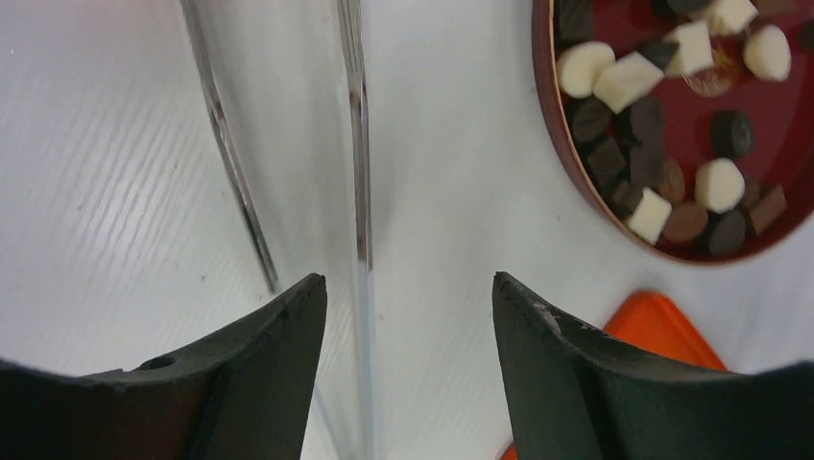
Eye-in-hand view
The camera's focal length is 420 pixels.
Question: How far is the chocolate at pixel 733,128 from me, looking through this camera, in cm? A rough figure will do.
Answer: 28 cm

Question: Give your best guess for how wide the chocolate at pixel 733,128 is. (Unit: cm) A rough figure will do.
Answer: 3 cm

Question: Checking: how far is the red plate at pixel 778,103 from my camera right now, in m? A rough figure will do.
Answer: 0.31 m

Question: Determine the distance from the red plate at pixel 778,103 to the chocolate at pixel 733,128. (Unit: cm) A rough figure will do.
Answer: 7 cm

